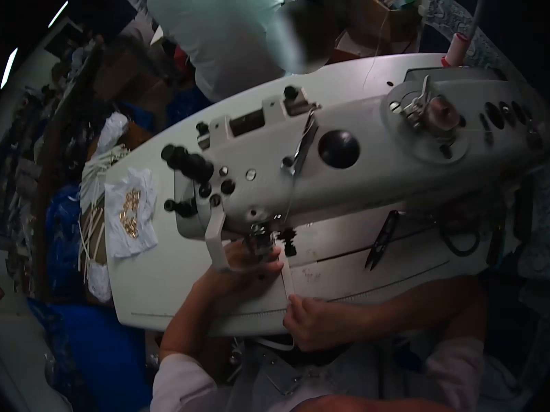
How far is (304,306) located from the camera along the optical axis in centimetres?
27.8

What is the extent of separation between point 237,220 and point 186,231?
0.156ft

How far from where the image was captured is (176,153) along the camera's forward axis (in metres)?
0.12

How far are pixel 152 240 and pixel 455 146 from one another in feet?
1.81

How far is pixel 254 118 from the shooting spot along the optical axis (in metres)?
0.17

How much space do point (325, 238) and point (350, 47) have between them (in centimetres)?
115.2

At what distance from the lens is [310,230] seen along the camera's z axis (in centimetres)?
34.8

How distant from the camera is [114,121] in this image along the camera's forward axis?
2.664 ft

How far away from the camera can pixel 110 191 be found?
0.45 meters

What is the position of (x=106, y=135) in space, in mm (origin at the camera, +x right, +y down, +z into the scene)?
(-885, -377, 798)

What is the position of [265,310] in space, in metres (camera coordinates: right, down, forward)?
(-0.016, 0.185, 0.342)

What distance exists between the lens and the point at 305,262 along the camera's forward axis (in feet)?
1.13

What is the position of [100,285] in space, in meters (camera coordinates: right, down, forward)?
(-0.754, 0.347, 0.633)

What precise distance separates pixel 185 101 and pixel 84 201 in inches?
35.55

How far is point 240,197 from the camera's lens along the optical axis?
0.489 feet

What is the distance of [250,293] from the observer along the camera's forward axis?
353 mm
